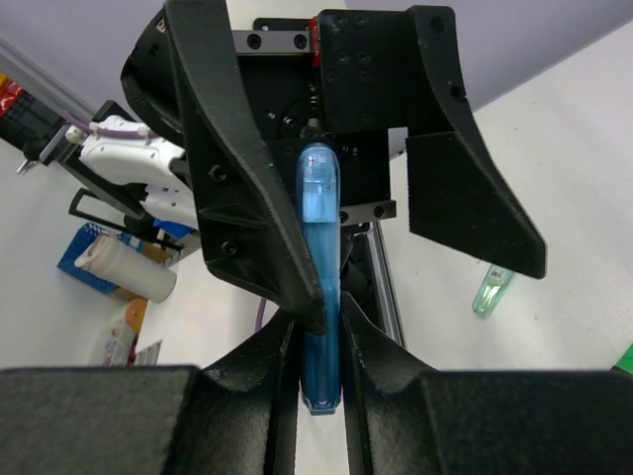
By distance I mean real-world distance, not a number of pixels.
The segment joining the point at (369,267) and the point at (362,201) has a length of 39 cm.
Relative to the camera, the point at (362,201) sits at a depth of 18 cm.
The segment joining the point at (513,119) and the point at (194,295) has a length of 68 cm.
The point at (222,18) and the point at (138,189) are 36 cm apart.
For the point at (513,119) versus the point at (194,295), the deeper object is the point at (194,295).
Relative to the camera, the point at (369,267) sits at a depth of 56 cm.
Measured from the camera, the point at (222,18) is 11 cm away.
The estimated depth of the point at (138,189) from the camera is 43 cm.
